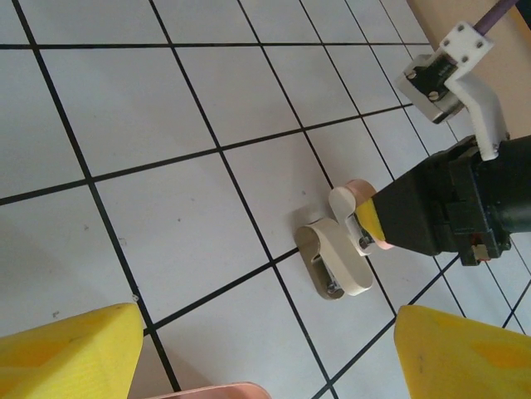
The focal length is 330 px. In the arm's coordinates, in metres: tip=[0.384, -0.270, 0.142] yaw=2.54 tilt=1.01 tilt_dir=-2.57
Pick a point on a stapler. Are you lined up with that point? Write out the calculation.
Stapler: at (335, 264)
Going straight down, the gripper lands at: (152, 338)
Gap right in the picture: about 0.122 m
Gap up in the picture: about 0.054 m
Picture right, in the arm's axes = (cos(yaw), sin(yaw)) = (cos(2.54), sin(2.54)) = (-0.824, 0.566)
Picture up, in the arm's axes = (-sin(yaw), cos(yaw)) = (-0.566, -0.824)
Move = gap right * picture right + gap up * picture up = 0.122 * (-0.824, 0.566) + 0.054 * (-0.566, -0.824) = (-0.131, 0.025) m
Target = tip + move = (0.384, -0.270) + (-0.131, 0.025) = (0.253, -0.245) m
Distance to move = sqrt((-0.131)^2 + 0.025^2) = 0.133 m
Lined up (within 0.02 m)? 0.133 >= 0.02, so no
